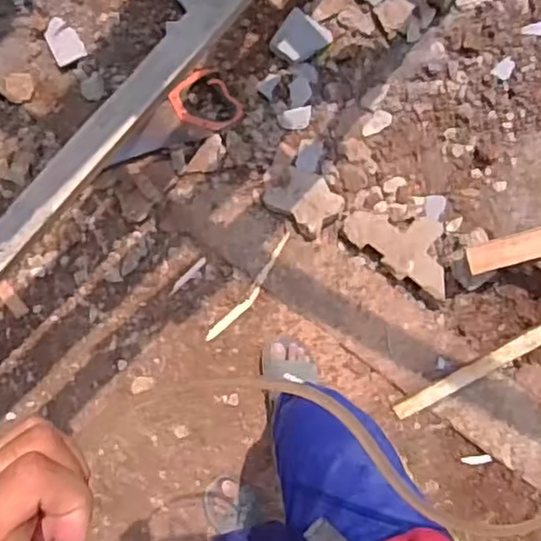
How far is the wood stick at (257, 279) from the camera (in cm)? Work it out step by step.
Edges: (291, 234), (208, 343)
Actual size ≈ 30.1 cm
Size in the image = sqrt((291 - 208)^2 + (343 - 234)^2) = 137 px
Focal length ≈ 660 px
Depth = focal length * actual size / size in the image = 660 * 30.1 / 137 = 145.0 cm
